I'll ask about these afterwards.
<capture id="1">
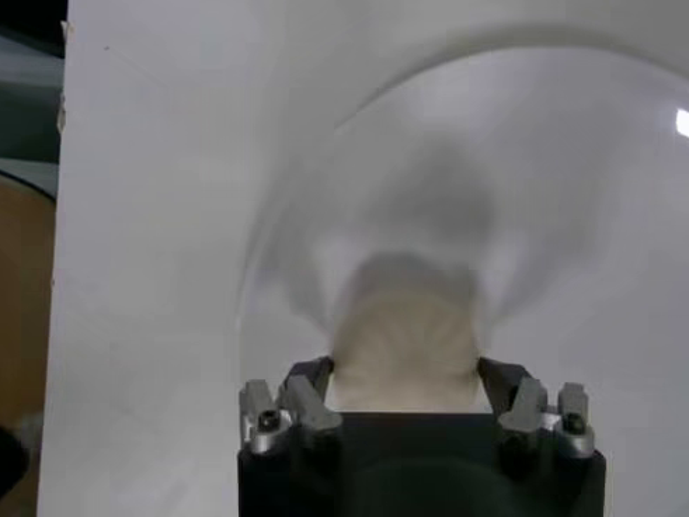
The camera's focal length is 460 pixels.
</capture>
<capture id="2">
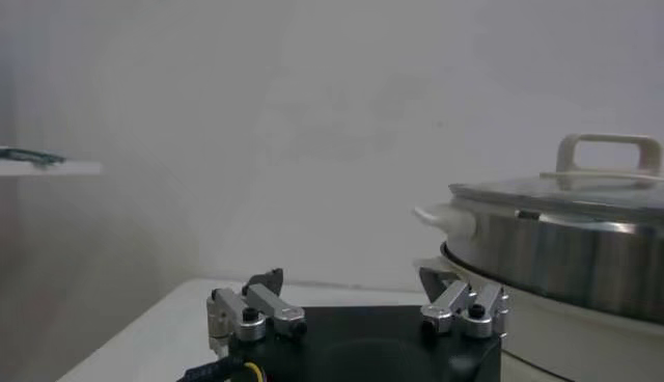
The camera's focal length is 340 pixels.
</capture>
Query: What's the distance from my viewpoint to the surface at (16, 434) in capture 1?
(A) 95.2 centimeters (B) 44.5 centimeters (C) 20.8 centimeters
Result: A
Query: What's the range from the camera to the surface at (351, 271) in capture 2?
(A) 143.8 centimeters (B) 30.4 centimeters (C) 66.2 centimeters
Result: C
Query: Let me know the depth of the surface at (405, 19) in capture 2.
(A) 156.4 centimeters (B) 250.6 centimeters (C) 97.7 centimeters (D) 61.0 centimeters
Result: D
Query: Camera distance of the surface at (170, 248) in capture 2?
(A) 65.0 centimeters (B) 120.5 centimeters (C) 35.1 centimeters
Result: A
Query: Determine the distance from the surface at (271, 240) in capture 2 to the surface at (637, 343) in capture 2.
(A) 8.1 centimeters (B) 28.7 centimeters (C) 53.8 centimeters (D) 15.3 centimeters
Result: C
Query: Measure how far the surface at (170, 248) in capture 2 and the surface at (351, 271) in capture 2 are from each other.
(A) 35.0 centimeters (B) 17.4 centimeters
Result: A
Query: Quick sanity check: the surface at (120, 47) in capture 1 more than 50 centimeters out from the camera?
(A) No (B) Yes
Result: A
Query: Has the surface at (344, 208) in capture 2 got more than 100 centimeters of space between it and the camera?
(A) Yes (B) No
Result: B
